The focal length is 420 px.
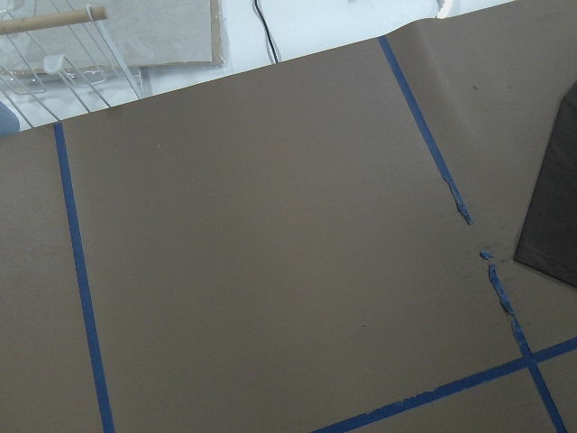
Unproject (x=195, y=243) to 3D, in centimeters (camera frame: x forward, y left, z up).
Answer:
(44.3, 9.9, -2.6)

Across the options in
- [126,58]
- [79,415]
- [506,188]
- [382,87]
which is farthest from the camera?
[126,58]

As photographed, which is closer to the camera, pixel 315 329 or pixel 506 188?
pixel 315 329

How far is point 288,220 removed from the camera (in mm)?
451

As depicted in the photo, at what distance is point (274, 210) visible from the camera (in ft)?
1.49

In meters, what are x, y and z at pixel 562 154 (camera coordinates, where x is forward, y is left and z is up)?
(0.475, -0.310, 0.073)

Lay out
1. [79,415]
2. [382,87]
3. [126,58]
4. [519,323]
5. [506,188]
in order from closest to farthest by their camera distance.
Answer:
[79,415] < [519,323] < [506,188] < [382,87] < [126,58]

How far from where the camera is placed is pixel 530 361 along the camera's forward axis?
1.338ft

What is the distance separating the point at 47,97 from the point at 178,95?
232 mm

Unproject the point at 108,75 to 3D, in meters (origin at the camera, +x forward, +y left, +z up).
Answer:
(0.599, 0.258, 0.205)

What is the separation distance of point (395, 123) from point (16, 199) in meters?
0.43

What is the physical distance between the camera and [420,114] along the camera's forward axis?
0.49 m

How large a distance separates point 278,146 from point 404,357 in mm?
260

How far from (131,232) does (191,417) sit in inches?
7.71

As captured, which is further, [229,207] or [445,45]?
[445,45]

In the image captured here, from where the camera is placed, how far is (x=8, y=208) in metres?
0.45

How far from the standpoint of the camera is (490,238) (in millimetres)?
445

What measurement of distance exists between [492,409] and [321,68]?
0.41 meters

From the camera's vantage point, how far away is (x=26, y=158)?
47.2 cm

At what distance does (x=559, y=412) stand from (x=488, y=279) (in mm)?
137

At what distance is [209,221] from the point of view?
1.478 feet

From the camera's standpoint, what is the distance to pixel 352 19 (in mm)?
653

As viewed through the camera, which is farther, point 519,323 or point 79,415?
point 519,323
